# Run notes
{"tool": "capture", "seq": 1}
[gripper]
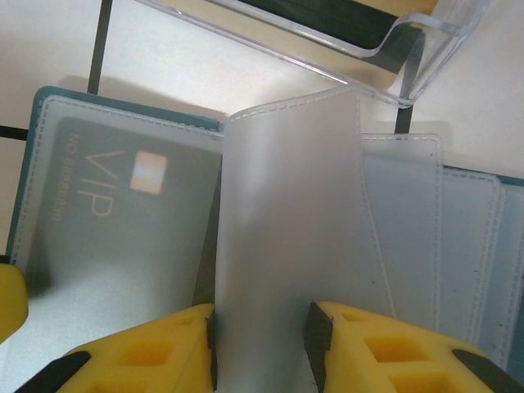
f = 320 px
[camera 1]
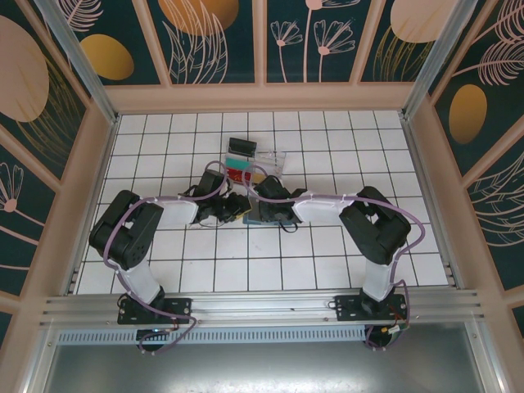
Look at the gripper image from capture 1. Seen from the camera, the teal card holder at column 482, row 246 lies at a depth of 8.3 cm.
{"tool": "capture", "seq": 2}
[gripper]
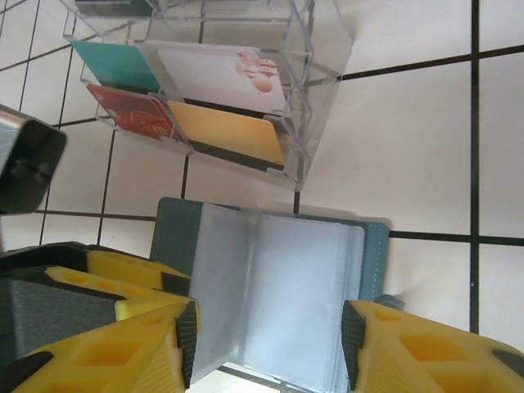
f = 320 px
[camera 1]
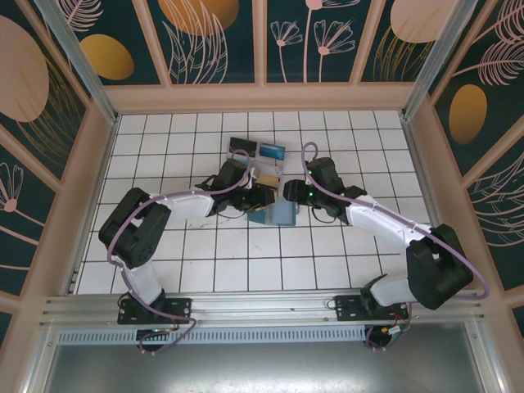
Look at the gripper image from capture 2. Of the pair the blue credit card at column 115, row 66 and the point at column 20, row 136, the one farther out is the blue credit card at column 115, row 66.
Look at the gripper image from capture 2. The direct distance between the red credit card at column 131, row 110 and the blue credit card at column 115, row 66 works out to 3.4 cm.
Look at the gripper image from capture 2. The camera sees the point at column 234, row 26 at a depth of 26.1 cm.
